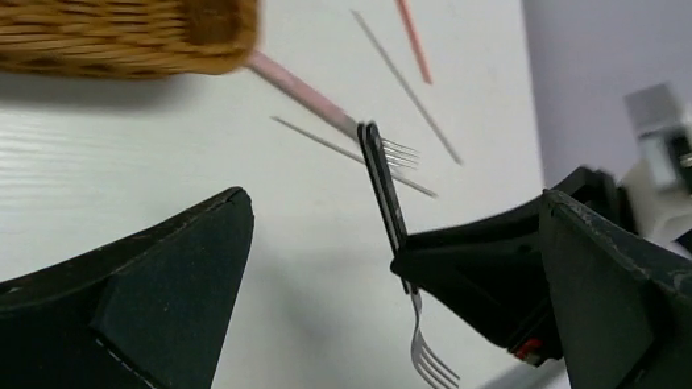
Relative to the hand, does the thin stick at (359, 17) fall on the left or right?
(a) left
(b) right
a
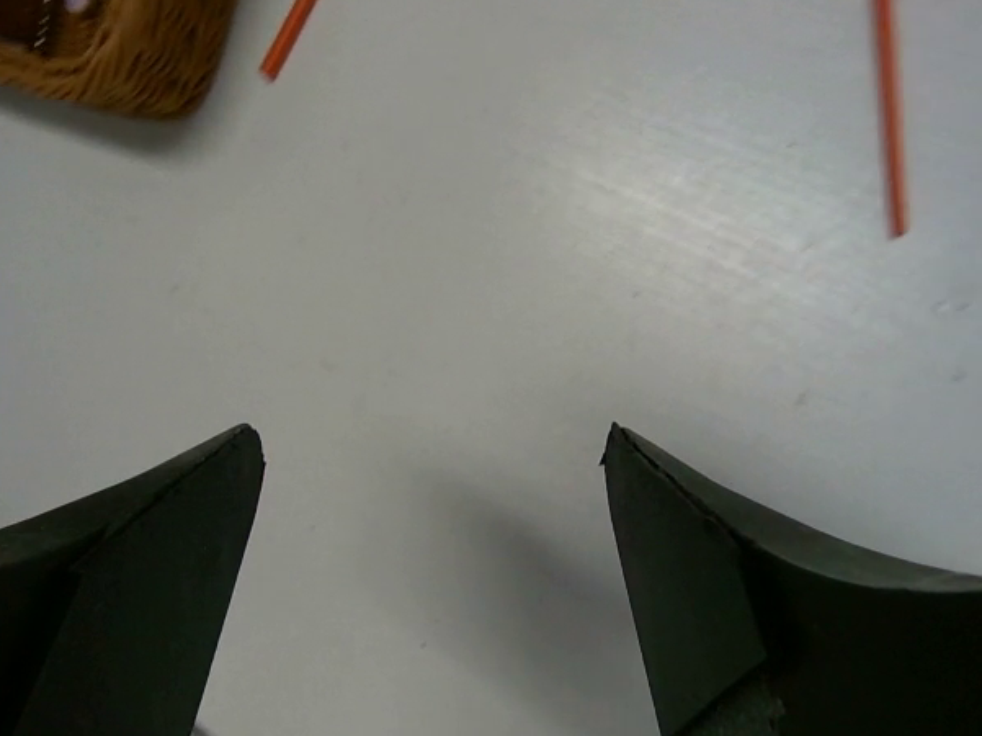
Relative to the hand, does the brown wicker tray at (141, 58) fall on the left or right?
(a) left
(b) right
a
